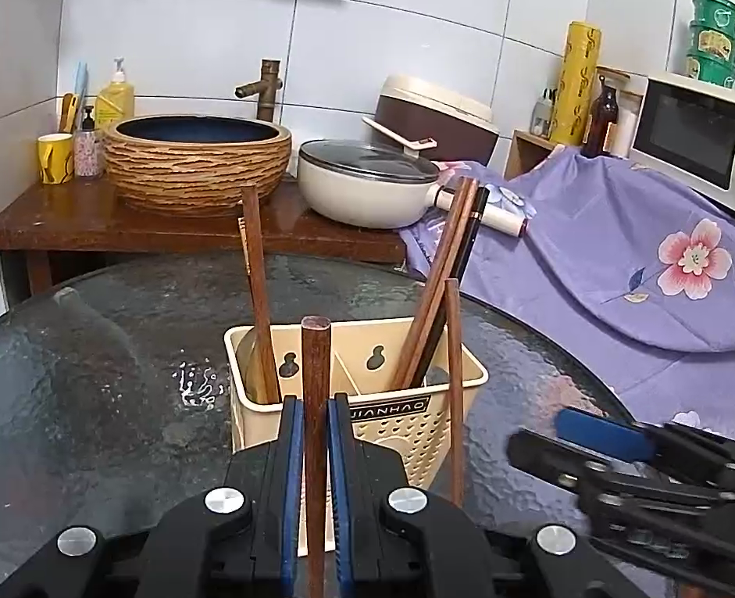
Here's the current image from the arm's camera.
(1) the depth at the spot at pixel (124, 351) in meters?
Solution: Looks like 0.466 m.
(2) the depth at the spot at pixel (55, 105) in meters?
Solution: Looks like 0.931 m.
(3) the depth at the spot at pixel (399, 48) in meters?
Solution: Looks like 1.144 m.
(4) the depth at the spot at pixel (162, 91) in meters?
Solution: Looks like 1.027 m.
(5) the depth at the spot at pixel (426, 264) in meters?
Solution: Looks like 0.898 m.
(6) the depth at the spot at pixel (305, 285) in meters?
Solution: Looks like 0.681 m.
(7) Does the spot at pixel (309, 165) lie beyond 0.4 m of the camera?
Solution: Yes
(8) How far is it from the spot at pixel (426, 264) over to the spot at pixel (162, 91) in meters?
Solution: The distance is about 0.772 m.
